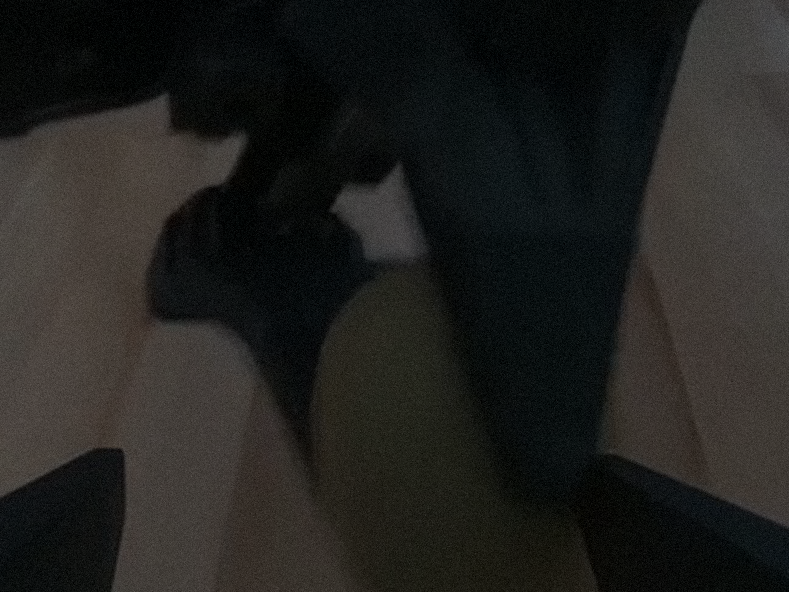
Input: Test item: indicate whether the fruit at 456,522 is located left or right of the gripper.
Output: Right.
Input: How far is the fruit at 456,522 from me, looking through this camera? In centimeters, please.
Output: ~10.8 cm.
